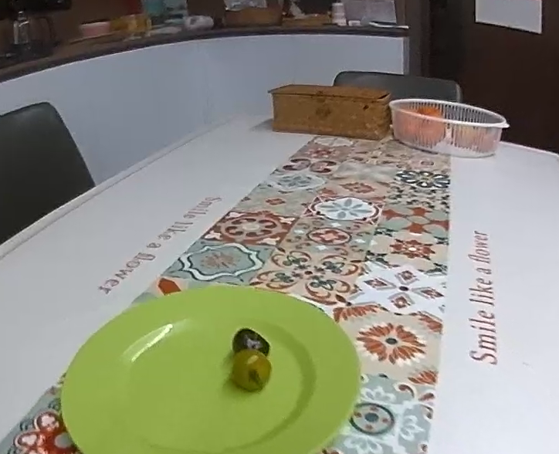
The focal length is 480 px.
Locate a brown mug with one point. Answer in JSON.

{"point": null}

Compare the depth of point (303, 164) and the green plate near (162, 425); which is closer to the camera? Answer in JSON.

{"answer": "green plate near (162, 425)"}

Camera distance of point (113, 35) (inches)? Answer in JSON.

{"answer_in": 73}

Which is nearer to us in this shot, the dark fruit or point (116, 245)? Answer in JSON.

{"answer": "dark fruit"}

